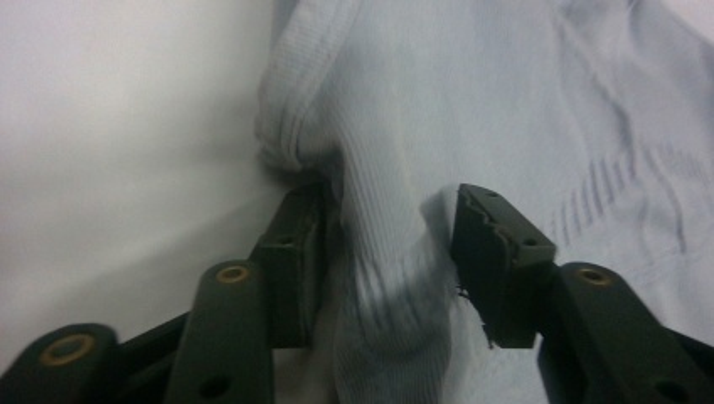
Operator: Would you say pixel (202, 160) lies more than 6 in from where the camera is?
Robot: no
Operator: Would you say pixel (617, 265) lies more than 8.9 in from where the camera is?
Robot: no
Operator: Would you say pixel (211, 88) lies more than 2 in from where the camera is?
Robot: yes
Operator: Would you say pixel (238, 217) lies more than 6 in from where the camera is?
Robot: no
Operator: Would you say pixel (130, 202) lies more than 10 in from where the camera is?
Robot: no
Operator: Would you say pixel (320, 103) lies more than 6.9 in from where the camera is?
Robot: no
